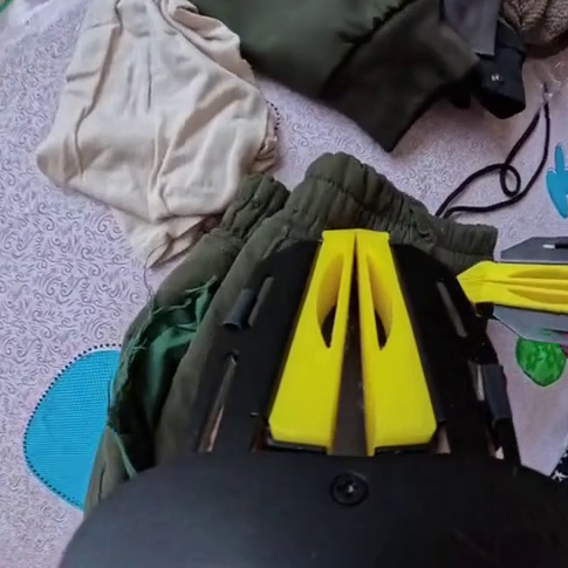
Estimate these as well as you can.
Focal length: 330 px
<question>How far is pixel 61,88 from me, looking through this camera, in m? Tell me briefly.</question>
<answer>Around 0.163m.</answer>
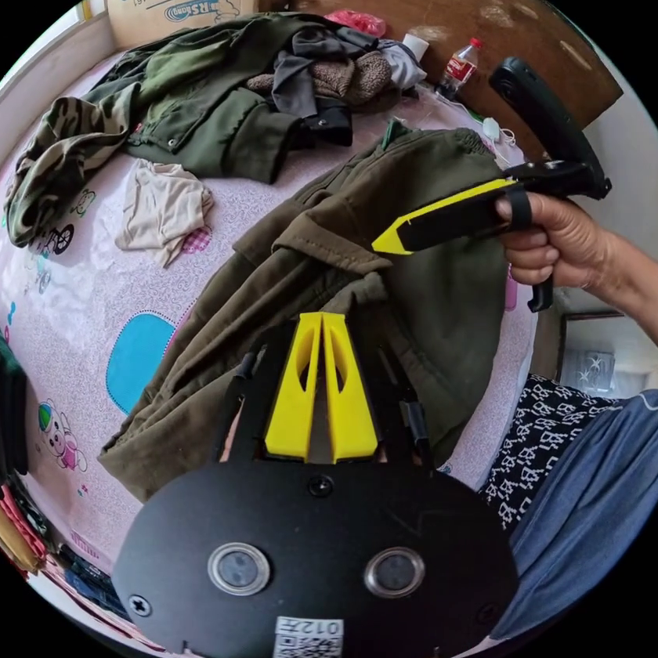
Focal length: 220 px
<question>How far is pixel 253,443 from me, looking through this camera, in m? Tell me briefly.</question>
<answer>Around 0.061m.</answer>
